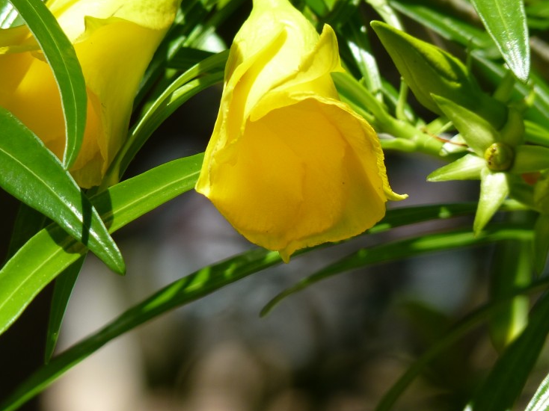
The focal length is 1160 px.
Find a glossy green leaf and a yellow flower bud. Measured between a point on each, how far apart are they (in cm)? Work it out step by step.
Glossy green leaf: pixel (397, 247), depth ≈ 26.9 cm
Yellow flower bud: pixel (99, 39), depth ≈ 21.1 cm
Offset across the image ≈ 7.9 cm
Depth offset = 26.9 − 21.1 = 5.8 cm
Distance = √(offset across the image² + depth offset²) = √(7.9² + 5.8²) = 9.8 cm
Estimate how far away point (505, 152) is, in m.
0.217
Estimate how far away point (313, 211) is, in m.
0.204
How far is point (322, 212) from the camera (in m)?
0.203
